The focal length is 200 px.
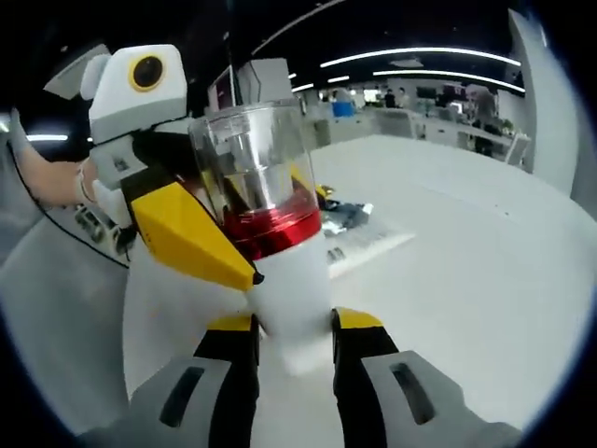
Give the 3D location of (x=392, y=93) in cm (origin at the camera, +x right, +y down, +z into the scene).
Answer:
(223.2, -304.3, 344.3)

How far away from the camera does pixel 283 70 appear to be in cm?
360.4

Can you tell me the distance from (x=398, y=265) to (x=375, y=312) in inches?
2.70

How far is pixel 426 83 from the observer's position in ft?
8.998

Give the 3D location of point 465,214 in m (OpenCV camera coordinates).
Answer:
(0.289, -0.019, 0.244)

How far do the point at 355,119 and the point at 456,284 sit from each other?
2.701 meters

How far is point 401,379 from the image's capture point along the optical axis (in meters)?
0.047

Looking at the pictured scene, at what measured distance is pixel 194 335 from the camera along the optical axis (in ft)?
0.529

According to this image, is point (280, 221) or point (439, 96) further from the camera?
point (439, 96)

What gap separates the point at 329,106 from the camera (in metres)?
2.764

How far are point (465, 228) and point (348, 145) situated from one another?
2.201ft

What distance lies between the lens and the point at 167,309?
0.633ft

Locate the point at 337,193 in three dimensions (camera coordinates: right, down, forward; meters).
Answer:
(0.082, -0.062, 0.383)

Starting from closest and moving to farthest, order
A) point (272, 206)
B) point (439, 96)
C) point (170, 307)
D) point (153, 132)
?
point (272, 206)
point (153, 132)
point (170, 307)
point (439, 96)

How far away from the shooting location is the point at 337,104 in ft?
8.554

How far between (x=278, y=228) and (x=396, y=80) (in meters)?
5.104

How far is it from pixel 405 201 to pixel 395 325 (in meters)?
0.243

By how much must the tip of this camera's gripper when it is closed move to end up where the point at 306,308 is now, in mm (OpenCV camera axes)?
(-6, -17, -42)

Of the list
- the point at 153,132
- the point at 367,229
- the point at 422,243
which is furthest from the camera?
the point at 367,229

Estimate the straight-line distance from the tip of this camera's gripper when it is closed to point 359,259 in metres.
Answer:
0.087

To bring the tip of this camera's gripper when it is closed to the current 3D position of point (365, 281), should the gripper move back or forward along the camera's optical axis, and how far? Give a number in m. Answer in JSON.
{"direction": "forward", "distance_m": 0.064}

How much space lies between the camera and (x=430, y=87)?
2734 mm

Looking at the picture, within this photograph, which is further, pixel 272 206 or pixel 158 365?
pixel 158 365

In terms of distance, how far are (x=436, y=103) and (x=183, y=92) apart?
190.16 inches

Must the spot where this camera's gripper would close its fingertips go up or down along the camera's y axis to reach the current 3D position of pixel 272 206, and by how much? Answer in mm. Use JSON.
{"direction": "up", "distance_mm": 62}

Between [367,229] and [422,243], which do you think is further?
[367,229]

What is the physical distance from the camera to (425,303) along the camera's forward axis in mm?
149
